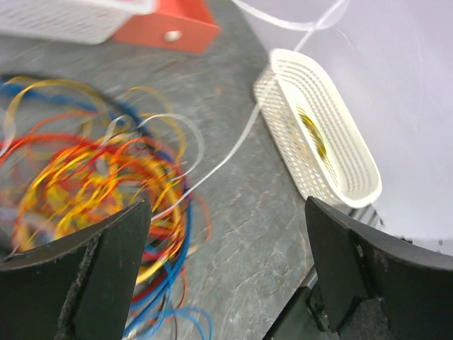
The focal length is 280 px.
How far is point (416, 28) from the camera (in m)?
0.565
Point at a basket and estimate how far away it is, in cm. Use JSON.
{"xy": [294, 86], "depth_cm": 70.2}
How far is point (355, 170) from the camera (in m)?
0.661
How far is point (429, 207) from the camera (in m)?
0.655
